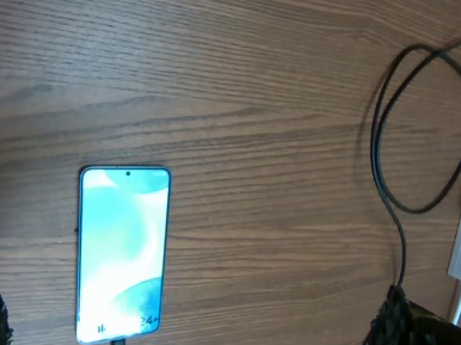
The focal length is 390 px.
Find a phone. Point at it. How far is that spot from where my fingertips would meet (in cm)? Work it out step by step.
Where the fingertips would meet: at (193, 315), depth ≈ 9.5 cm
Phone: at (122, 253), depth ≈ 33.1 cm
Ahead = object depth - fingertip depth = 33.1 - 9.5 = 23.6 cm
Right of the fingertips ≈ -6.3 cm
Down from the fingertips ≈ 3.1 cm
Straight-line distance = √(ahead² + right² + down²) = √(23.6² + (-6.3)² + 3.1²) = 24.6 cm
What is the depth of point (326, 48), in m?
0.380
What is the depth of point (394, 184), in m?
0.467
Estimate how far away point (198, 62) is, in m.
0.329
